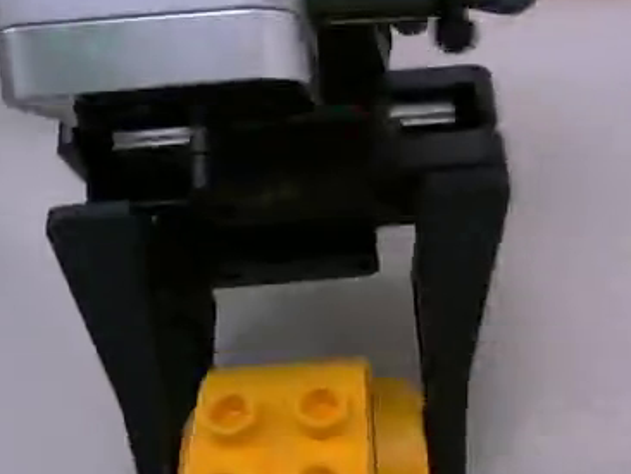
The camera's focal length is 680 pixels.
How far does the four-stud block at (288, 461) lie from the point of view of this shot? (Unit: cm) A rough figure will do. ~12 cm
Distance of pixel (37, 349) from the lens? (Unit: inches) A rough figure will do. ~9 in
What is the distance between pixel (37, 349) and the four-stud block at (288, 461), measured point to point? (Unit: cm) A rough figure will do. ~14 cm
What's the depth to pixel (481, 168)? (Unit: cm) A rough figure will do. ~14 cm
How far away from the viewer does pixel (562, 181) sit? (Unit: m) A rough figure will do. ~0.26 m
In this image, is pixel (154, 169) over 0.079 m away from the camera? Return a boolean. true
